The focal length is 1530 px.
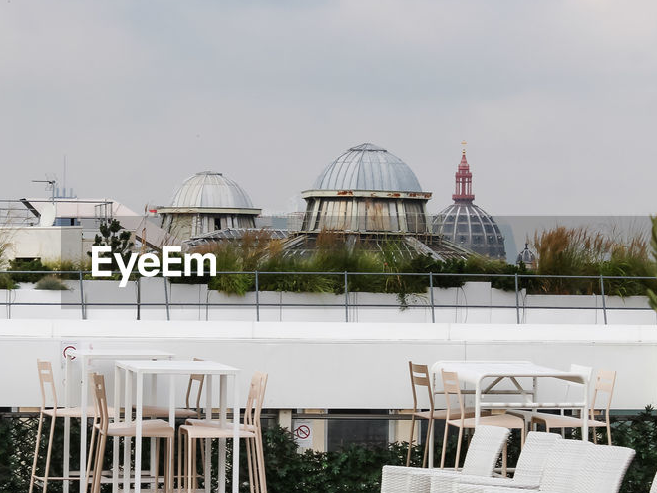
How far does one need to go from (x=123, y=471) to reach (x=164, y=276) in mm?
7189

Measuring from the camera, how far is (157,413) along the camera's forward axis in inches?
448

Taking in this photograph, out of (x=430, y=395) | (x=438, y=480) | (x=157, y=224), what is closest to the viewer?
(x=438, y=480)

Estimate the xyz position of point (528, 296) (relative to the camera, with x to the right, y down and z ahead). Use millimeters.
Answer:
(2368, 597, 18198)

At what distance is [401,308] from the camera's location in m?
17.9

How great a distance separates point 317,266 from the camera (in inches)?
716

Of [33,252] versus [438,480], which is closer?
[438,480]

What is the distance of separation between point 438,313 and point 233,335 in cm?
608

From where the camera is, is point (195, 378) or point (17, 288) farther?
point (17, 288)

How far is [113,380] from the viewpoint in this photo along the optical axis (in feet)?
37.5

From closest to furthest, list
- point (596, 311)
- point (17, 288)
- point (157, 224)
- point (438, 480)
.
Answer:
point (438, 480)
point (596, 311)
point (17, 288)
point (157, 224)

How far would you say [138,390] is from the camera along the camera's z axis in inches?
357

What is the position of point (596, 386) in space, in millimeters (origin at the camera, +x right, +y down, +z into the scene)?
(1949, 1020, 11211)

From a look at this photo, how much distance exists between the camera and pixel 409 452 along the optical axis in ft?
36.9

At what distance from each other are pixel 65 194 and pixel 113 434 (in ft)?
176

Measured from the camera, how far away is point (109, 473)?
1124 centimetres

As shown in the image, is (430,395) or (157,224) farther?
(157,224)

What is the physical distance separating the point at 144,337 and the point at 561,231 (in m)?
7.38

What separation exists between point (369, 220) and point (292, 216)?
388 cm

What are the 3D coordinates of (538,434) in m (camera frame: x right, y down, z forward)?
(1.09, 0.98, 8.00)

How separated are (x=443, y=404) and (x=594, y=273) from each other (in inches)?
240

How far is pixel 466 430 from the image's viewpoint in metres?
12.0

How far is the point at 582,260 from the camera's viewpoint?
58.4ft
